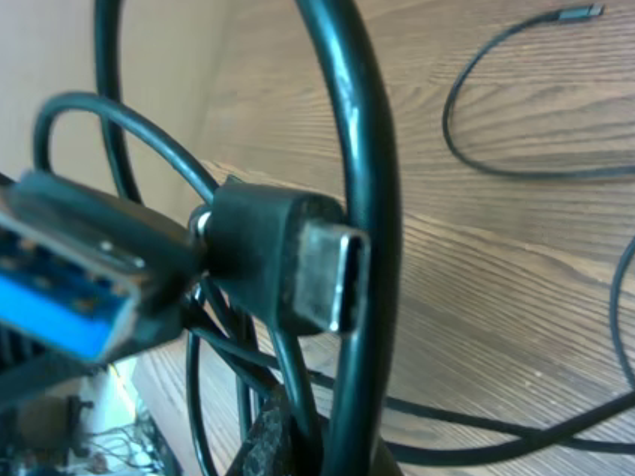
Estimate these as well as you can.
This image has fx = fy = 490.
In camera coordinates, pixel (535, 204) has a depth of thirty-five centimetres.
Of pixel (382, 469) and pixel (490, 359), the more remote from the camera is pixel (490, 359).
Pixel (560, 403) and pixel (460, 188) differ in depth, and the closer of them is pixel (560, 403).
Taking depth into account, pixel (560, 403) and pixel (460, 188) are eighteen centimetres apart.
